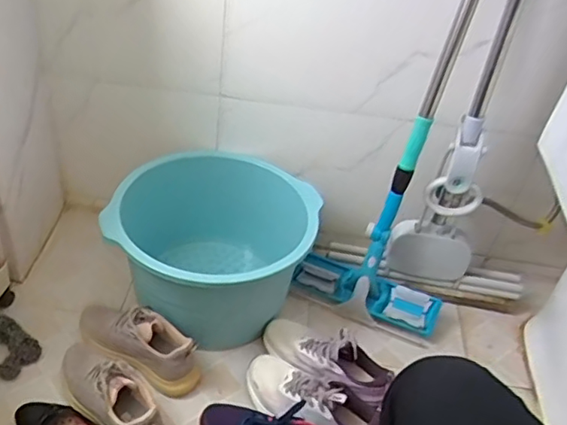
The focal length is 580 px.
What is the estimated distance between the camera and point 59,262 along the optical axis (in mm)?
1318

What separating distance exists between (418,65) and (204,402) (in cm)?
71.2

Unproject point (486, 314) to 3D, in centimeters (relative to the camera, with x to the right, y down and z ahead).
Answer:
(40.6, 20.9, 123.1)

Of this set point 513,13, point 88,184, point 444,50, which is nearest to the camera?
point 513,13

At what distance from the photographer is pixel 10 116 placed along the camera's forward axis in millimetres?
1149

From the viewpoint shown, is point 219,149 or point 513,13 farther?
point 219,149

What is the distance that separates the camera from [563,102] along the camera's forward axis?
40.03 inches

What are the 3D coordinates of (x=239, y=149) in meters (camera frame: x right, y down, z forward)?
(-0.094, -0.131, 1.208)

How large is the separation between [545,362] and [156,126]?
34.49 inches

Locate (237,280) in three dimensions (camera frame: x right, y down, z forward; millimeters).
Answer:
(-76, 108, 922)

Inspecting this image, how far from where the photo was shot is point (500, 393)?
0.581 meters

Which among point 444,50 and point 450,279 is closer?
point 444,50

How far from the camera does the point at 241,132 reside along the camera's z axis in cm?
117.7

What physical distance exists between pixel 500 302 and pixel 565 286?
0.386ft

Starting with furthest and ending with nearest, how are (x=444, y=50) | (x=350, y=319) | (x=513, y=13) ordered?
(x=350, y=319) → (x=444, y=50) → (x=513, y=13)

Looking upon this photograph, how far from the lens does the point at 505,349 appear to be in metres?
1.183

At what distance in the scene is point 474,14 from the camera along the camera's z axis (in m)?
0.987

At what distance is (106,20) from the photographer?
1042 millimetres

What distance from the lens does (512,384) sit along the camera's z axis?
1.109 meters

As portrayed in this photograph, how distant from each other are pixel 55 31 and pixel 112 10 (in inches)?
5.28

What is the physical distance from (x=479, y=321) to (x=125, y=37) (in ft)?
2.926

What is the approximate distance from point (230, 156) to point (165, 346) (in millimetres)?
390

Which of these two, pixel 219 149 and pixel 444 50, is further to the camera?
pixel 219 149
